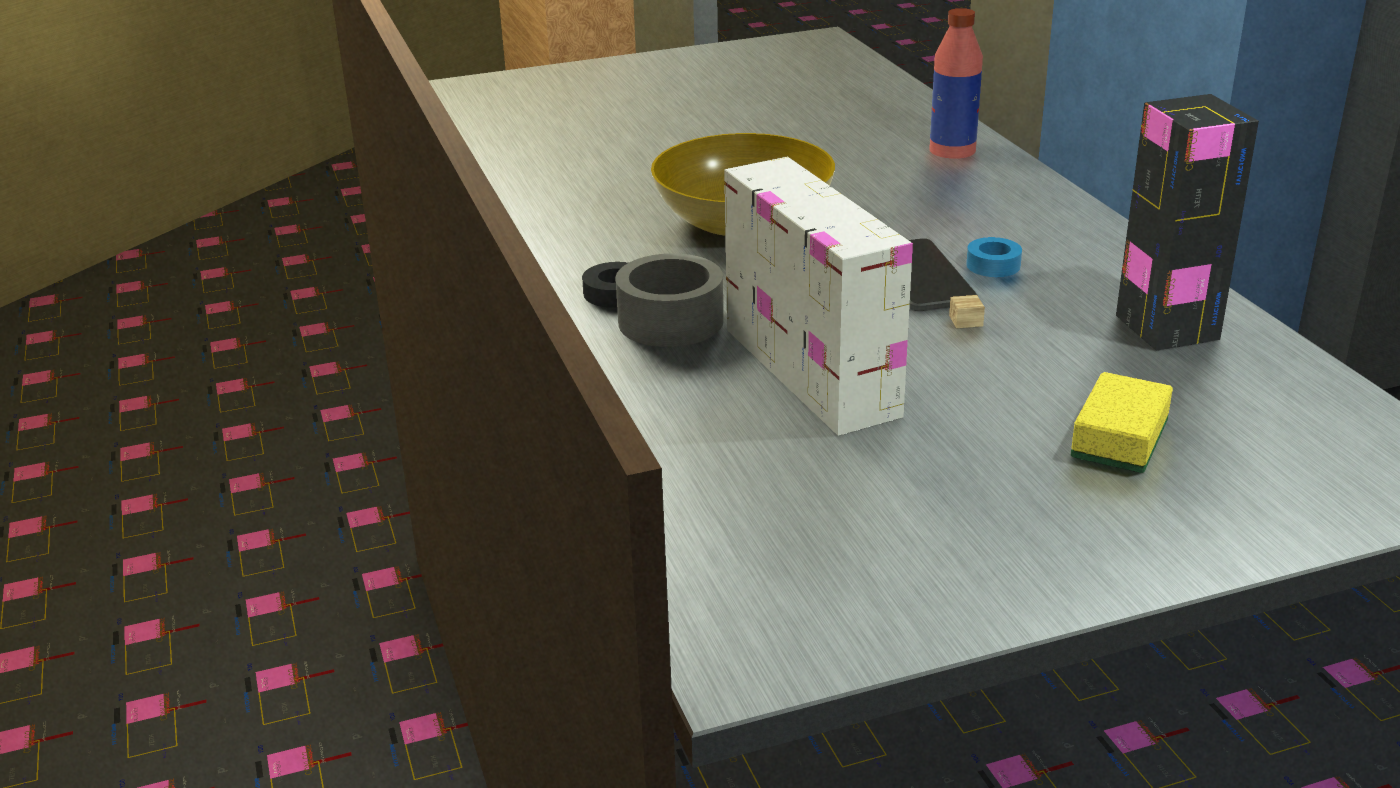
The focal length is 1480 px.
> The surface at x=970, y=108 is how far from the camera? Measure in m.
1.72m
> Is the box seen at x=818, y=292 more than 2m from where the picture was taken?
no
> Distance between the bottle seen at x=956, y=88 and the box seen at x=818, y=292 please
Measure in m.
0.61m
